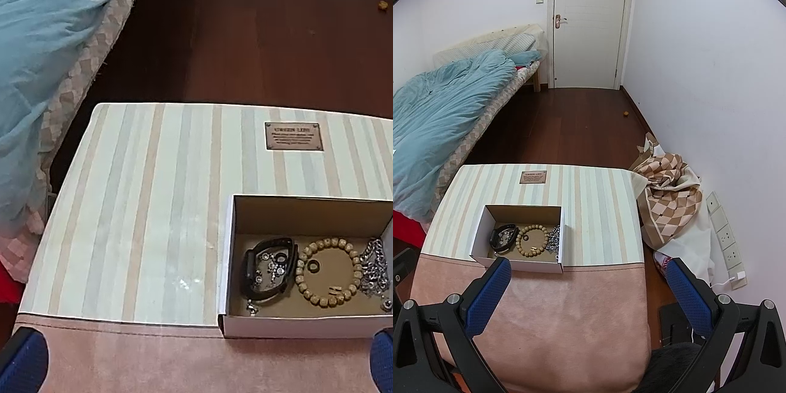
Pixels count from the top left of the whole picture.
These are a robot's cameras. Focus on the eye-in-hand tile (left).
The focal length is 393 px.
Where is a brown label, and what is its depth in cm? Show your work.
Location: (292, 134)
Edge pixels: (265, 137), (322, 137)
Apparent size = 322 - 265 = 57 px
Actual size ≈ 7.6 cm
Distance = focal length · actual size / apparent size = 393 · 7.6 / 57 = 52.4 cm
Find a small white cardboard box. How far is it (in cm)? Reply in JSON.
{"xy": [322, 325], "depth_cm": 31.6}
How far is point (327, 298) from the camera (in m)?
0.373
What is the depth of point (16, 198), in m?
0.460
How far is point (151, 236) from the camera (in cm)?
43.4
